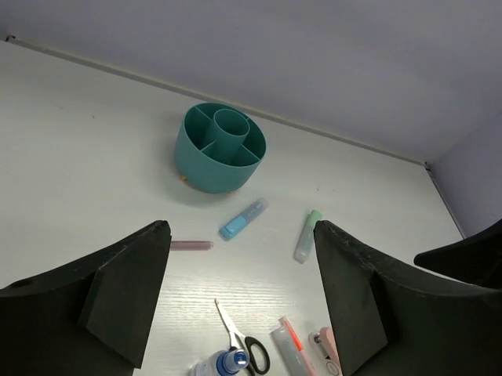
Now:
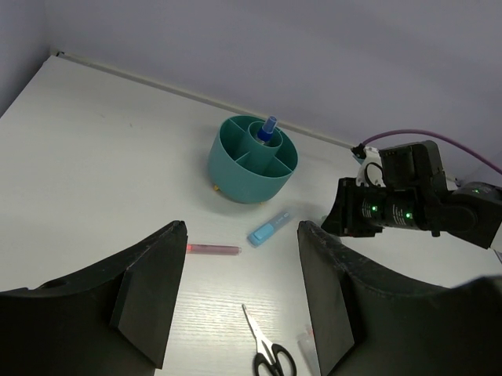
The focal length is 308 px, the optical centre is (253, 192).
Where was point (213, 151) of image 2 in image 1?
[179, 141]
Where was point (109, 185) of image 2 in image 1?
[66, 182]
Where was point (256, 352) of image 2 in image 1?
[230, 346]
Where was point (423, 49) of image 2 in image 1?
[389, 32]
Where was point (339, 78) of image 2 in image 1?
[307, 62]
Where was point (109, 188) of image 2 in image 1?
[66, 185]
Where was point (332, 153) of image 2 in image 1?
[302, 138]
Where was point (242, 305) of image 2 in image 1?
[215, 300]
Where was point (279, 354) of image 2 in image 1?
[252, 346]
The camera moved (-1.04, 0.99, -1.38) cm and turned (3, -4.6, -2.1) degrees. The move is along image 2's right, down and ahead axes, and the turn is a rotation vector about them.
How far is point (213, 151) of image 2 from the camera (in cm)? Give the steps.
Same point in image 1: (179, 141)
Lens distortion: small
Corrected for the turn = (179, 141) rotated by (-3, 4.6, 2.1) degrees = (207, 156)
Disparity in x = 207 − 213 = -6 px, too small to triangulate
Depth by eye ≈ 52.1 cm
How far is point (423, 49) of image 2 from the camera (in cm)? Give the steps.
Same point in image 1: (389, 32)
Lens distortion: small
Corrected for the turn = (389, 32) rotated by (-3, 4.6, 2.1) degrees = (421, 52)
Disparity in y = 52 − 49 = 3 px, too small to triangulate
Depth by eye ≈ 65.2 cm
